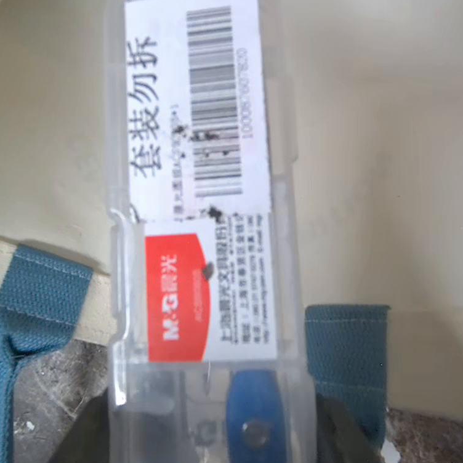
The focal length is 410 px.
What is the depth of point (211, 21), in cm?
9.1
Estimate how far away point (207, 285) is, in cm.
8.7
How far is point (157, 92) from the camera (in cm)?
9.1
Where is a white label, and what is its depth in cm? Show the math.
Location: (197, 133)
Endpoints: (126, 103), (264, 94)
Size in pixels = √((264 − 126)² + (103 − 94)²) = 138 px
Actual size ≈ 3.0 cm
Depth = focal length × actual size / size in pixels = 410 × 3.0 / 138 = 8.9 cm
